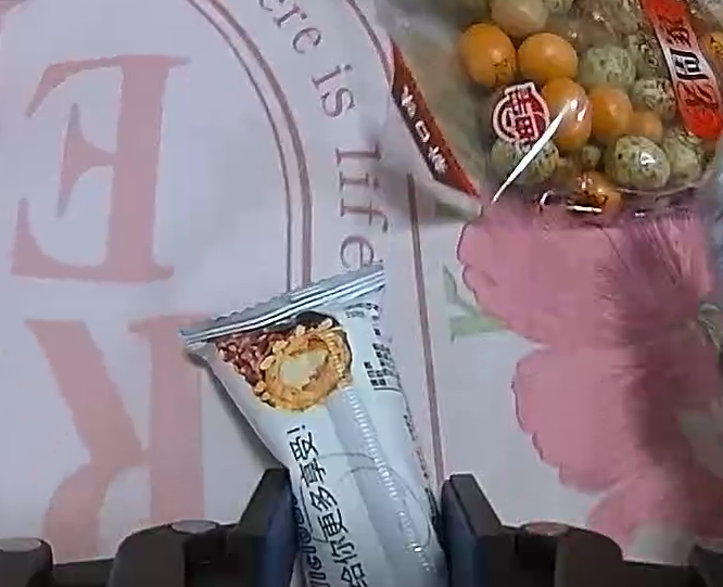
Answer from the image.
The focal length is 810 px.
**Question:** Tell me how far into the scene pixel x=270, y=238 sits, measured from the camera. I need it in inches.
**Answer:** In this image, the depth of pixel x=270, y=238 is roughly 8.3 in.

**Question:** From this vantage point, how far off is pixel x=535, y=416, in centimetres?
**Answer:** In this image, the depth of pixel x=535, y=416 is roughly 19.8 cm.

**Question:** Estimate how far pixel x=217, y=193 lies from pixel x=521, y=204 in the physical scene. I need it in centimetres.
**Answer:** A string stretched from pixel x=521, y=204 to pixel x=217, y=193 would measure 8.5 cm.

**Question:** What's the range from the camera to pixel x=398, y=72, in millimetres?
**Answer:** The distance between the lens and pixel x=398, y=72 is 201 mm.

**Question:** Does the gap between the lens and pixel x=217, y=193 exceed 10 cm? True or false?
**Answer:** true

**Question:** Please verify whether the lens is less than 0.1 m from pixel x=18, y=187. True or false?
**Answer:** false

